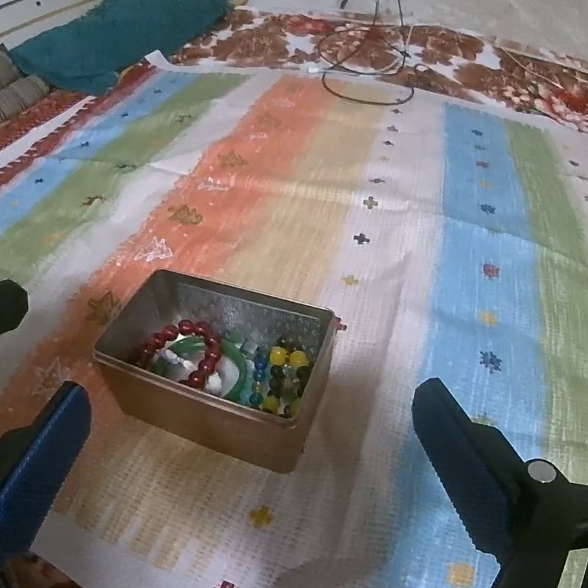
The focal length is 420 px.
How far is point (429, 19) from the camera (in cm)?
89.1
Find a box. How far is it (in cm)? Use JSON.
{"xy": [242, 432], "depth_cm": 23.6}
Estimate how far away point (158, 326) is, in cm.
32.9
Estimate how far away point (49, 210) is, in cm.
49.5
